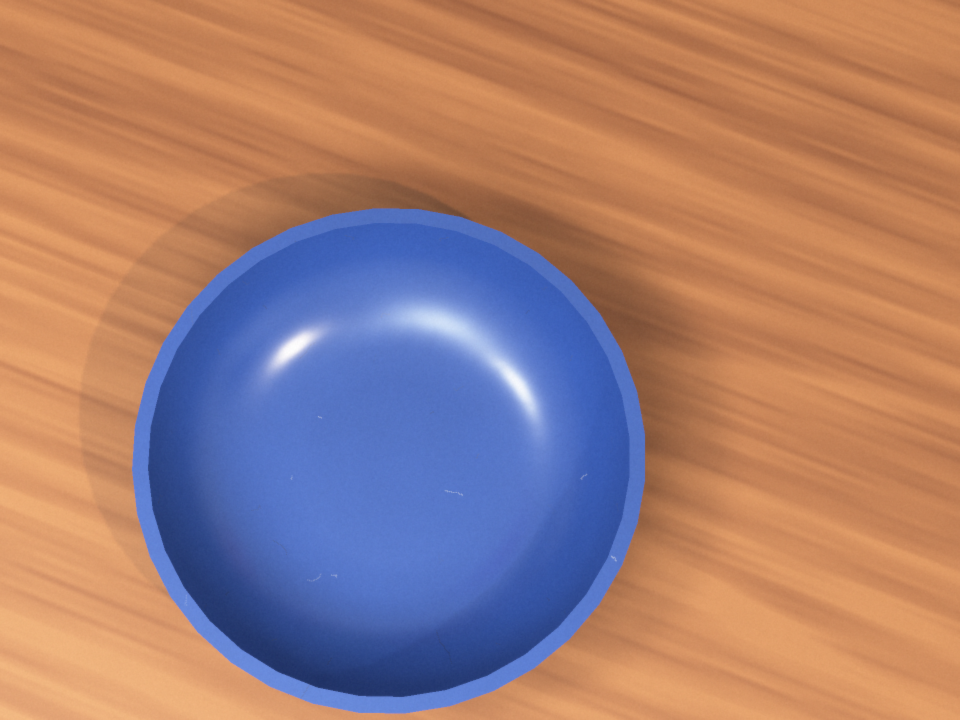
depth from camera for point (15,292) 36.1 centimeters.
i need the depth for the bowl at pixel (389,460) 34.9 centimeters.
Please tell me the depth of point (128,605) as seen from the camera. 34.6 centimeters.
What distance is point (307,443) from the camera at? 35.0 centimeters.
